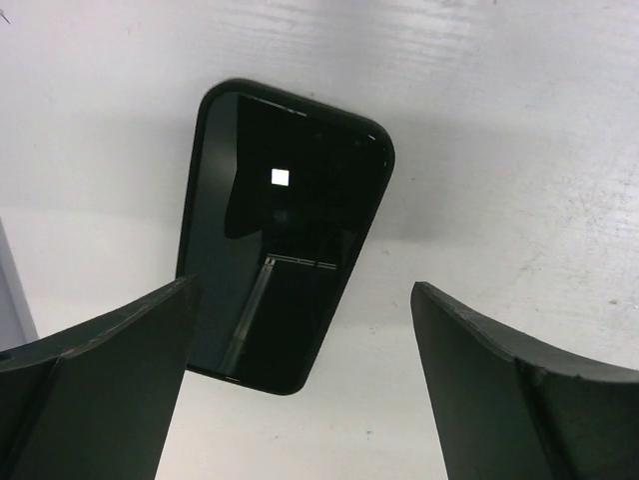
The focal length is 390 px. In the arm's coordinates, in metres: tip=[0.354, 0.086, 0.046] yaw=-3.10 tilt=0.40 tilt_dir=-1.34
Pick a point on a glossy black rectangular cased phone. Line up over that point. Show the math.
Glossy black rectangular cased phone: at (285, 200)
Spot straight below the gripper: (312, 253)
Gap right in the picture ≈ -0.011 m
Gap up in the picture ≈ 0.024 m
Picture right, in the arm's axes = (cos(yaw), sin(yaw)) = (cos(-3.10), sin(-3.10)) = (-0.999, -0.042)
Picture up, in the arm's axes = (-sin(yaw), cos(yaw)) = (0.042, -0.999)
Move = gap right × picture right + gap up × picture up = -0.011 × (-0.999, -0.042) + 0.024 × (0.042, -0.999) = (0.012, -0.024) m
Target = tip + move = (0.354, 0.086) + (0.012, -0.024) = (0.366, 0.062) m
Length of the move = √(0.012² + (-0.024)²) = 0.027 m
Lined up before moving (within 0.02 m)? 0.027 ≥ 0.02, so no
